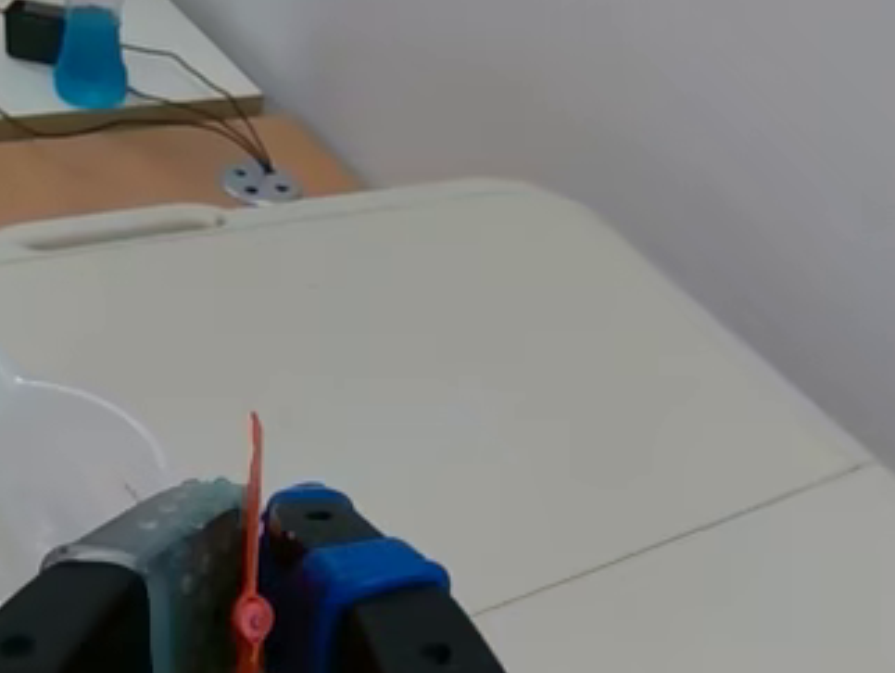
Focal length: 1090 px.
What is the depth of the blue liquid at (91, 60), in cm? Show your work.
Physical size ~ 8.9 cm
Edge pixels: (91, 6), (91, 107)
Apparent size = 107 - 6 = 101 px
Distance = focal length * physical size / apparent size = 1090 * 8.9 / 101 = 96.0 cm
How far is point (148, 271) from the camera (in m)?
0.514
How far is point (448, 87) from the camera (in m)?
0.912
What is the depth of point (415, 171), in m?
0.980
